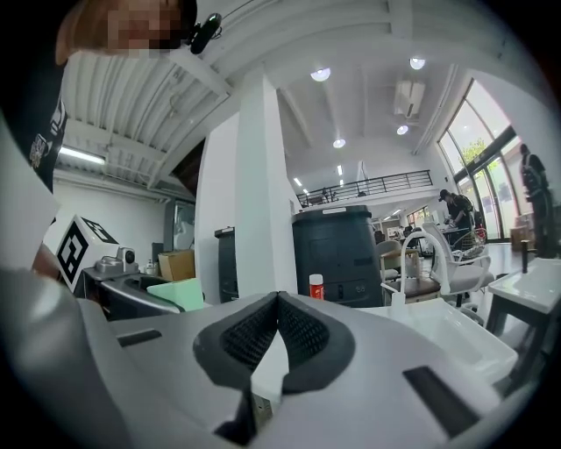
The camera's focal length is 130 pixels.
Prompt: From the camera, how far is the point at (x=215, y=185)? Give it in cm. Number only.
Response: 137.4

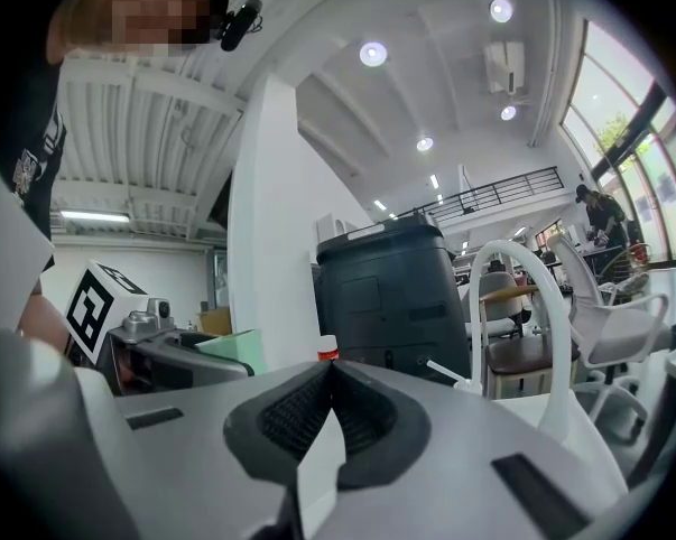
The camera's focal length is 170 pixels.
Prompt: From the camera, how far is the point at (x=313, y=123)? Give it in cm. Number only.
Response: 340.1

